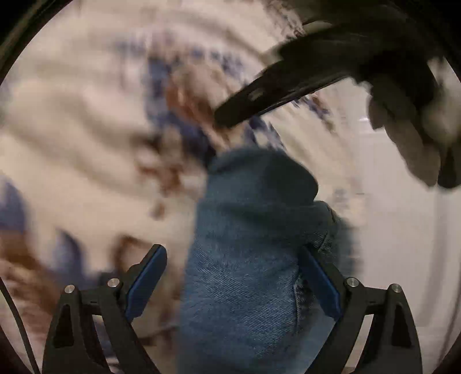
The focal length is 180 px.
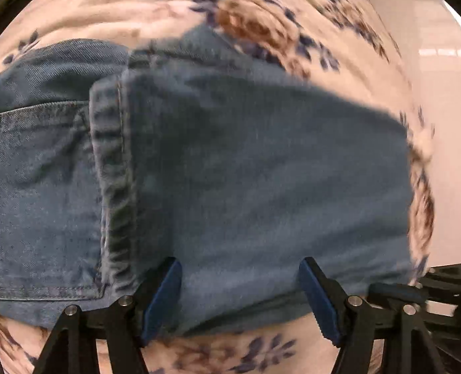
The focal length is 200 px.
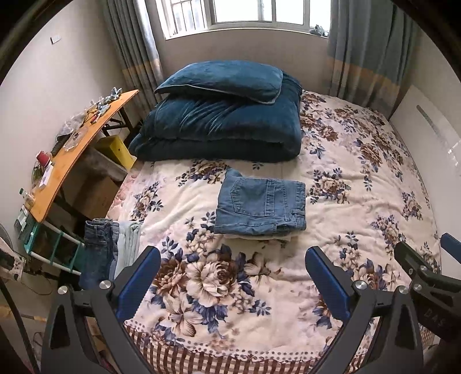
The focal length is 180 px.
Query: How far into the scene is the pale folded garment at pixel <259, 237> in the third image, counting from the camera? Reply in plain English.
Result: The z-distance from the camera to the pale folded garment at pixel <259, 237> in the third image is 538 millimetres.
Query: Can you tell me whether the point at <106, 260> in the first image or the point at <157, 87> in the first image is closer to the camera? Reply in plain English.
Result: Of the point at <106, 260> in the first image and the point at <157, 87> in the first image, the one in front from the camera's view is the point at <106, 260> in the first image.
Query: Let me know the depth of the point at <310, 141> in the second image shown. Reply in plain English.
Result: The depth of the point at <310, 141> in the second image shown is 156 millimetres.
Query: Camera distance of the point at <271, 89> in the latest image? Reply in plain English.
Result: Measured from the camera, the point at <271, 89> in the latest image is 664 millimetres away.
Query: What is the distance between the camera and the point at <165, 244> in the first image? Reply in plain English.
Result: In camera coordinates, the point at <165, 244> in the first image has a depth of 128 millimetres.
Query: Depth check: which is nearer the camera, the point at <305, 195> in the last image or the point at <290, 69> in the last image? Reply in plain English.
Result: Of the point at <305, 195> in the last image and the point at <290, 69> in the last image, nearest the camera position is the point at <305, 195> in the last image.
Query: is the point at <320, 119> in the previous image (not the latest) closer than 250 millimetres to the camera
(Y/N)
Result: Y
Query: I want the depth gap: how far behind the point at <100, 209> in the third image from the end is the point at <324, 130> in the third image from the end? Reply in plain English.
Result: Depth-wise, the point at <324, 130> in the third image from the end exceeds the point at <100, 209> in the third image from the end by 281 millimetres.
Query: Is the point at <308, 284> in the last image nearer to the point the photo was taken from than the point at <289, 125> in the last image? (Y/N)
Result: Y
